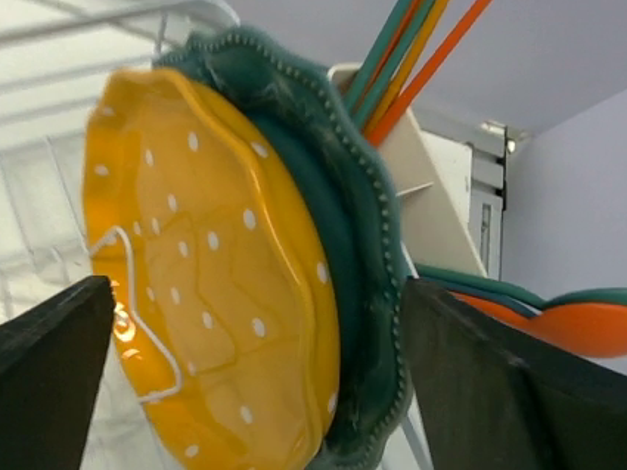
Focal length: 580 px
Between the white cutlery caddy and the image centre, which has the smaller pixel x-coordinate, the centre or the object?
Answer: The centre
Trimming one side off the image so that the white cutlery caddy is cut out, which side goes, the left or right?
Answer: Right
